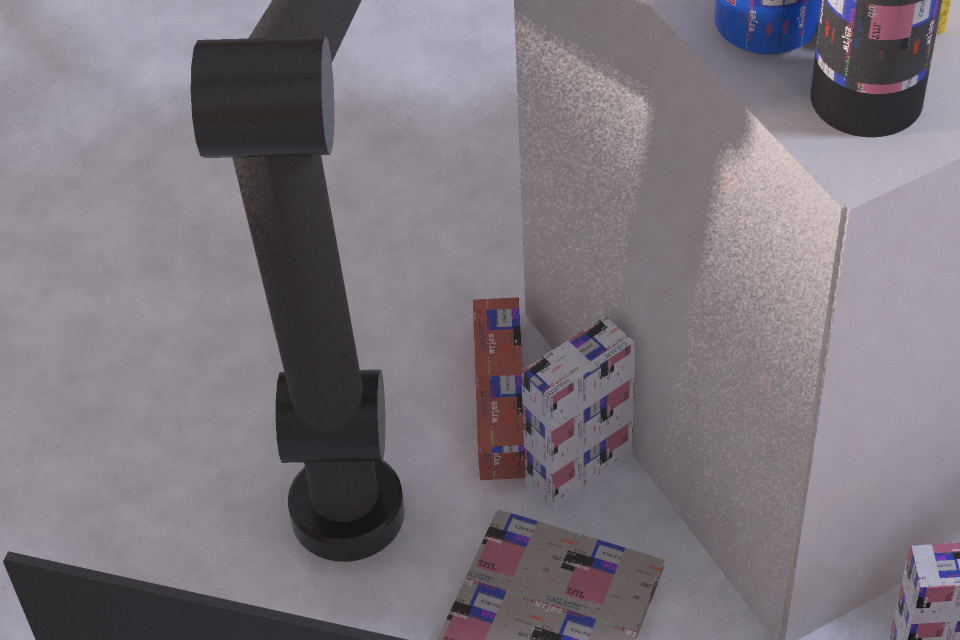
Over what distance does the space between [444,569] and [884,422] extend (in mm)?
452

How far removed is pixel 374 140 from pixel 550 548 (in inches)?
22.05

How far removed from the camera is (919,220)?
4.362 ft

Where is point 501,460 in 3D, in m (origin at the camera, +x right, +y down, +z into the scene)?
(0.020, 0.128, 1.802)

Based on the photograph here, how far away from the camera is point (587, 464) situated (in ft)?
5.858

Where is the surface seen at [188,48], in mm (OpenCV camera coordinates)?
(-328, -306, 2222)

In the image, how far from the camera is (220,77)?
128.9cm

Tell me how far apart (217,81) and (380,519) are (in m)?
0.584

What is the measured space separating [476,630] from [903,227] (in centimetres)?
58.4

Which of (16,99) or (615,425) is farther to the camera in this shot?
(16,99)

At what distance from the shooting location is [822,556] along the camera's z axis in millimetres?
1615

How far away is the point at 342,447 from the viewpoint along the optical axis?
166.0cm

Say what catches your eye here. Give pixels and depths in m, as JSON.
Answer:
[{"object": "box", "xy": [578, 412], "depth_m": 1.715}]

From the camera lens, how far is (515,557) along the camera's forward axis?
1.758m

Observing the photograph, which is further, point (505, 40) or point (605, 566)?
point (505, 40)

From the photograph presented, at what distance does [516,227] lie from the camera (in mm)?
2027

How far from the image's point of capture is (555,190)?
1.735 metres

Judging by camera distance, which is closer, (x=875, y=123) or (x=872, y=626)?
(x=875, y=123)
